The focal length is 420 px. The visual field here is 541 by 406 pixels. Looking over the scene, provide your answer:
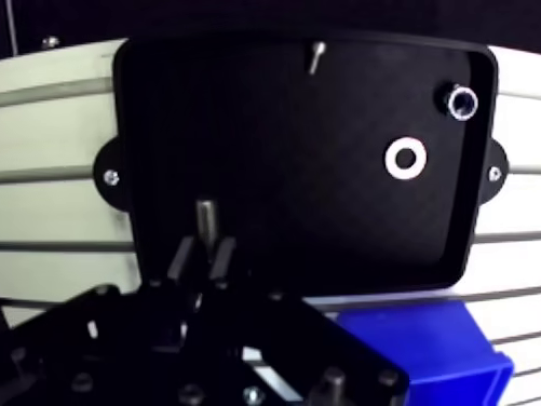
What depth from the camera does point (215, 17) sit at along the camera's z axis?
19.2cm

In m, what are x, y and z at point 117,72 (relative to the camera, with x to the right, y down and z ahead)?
(-0.075, -0.064, 0.186)

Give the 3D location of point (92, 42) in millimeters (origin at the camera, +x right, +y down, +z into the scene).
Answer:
(-98, -88, 200)

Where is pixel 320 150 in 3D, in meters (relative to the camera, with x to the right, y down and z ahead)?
(0.026, -0.028, 0.220)

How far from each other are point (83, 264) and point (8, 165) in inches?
3.22

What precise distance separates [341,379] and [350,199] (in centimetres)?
14.8

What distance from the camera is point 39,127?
214mm

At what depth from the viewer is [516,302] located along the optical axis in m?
0.274

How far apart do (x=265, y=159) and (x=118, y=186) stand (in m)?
0.083

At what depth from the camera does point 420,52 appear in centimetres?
19.8

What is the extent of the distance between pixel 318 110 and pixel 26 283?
232 mm

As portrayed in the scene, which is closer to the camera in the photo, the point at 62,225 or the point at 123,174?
the point at 123,174

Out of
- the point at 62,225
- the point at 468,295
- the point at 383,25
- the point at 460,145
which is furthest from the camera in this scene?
the point at 468,295

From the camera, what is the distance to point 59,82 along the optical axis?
20.4cm

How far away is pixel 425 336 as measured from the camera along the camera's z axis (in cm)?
23.5

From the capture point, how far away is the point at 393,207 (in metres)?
0.234

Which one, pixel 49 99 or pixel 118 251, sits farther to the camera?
pixel 118 251

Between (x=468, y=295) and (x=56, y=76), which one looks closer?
(x=56, y=76)

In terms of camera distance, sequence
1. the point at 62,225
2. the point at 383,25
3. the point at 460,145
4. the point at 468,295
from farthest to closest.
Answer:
the point at 468,295, the point at 62,225, the point at 460,145, the point at 383,25

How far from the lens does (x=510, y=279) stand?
0.263 m

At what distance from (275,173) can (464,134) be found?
11.0cm

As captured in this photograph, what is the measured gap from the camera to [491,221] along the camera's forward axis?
0.244 meters

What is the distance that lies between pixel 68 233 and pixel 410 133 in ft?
0.706
